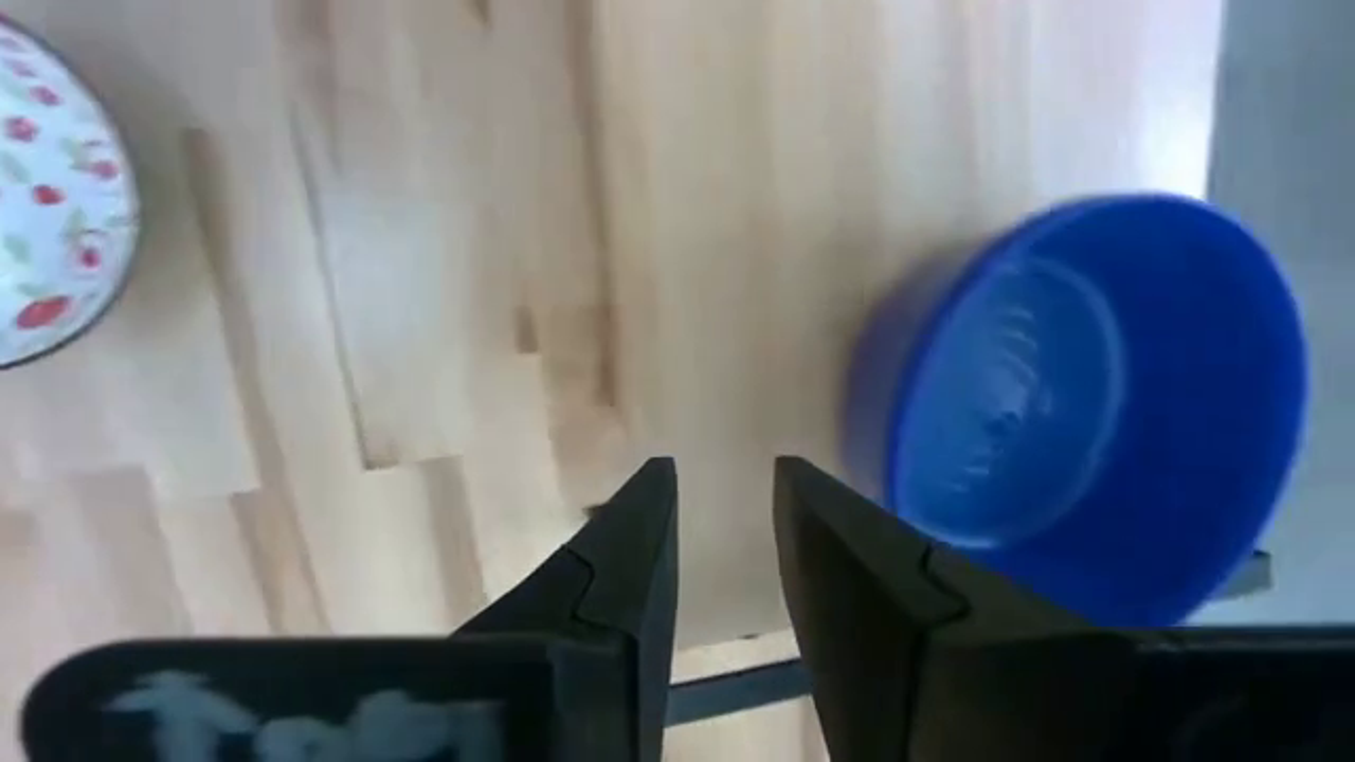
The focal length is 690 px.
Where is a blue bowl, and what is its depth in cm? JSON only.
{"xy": [1070, 426], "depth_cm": 22.2}
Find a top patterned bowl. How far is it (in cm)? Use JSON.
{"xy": [68, 187], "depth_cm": 26.2}
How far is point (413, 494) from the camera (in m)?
0.328
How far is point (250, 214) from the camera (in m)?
0.289
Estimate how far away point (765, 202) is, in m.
0.192
